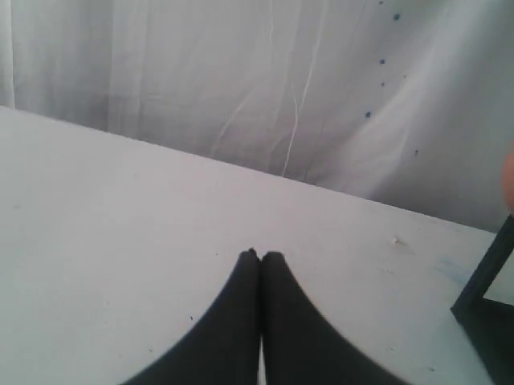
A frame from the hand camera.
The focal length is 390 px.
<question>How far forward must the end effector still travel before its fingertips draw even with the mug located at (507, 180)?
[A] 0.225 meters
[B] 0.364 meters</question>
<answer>A</answer>
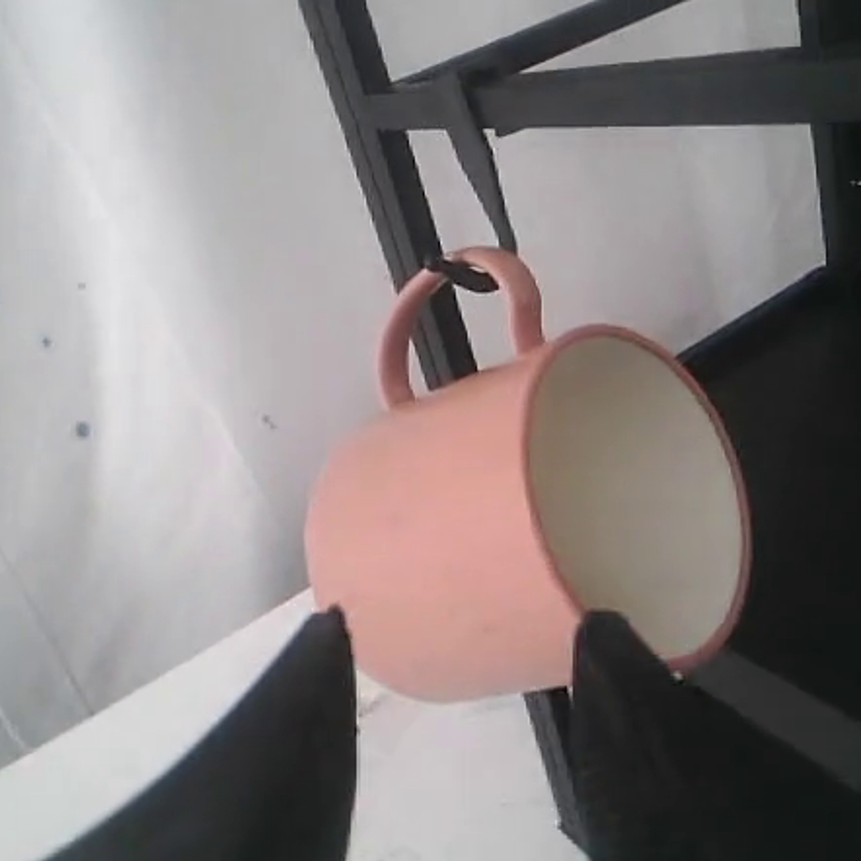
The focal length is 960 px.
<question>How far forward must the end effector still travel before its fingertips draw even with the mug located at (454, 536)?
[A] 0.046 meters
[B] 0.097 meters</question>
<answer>B</answer>
